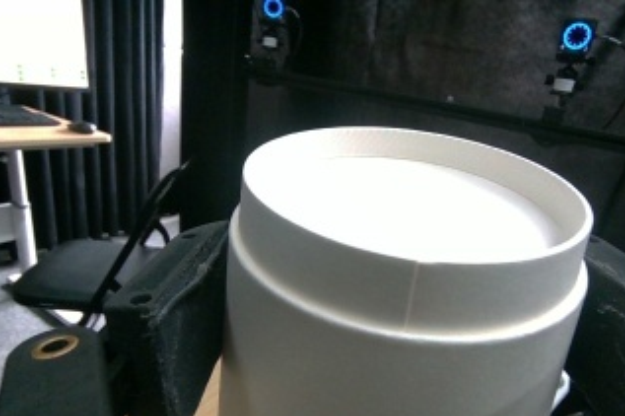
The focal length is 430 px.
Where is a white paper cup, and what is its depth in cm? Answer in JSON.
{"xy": [409, 271], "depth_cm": 5.6}
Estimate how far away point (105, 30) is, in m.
1.98
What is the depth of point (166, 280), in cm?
7.6
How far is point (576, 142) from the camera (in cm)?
102.2
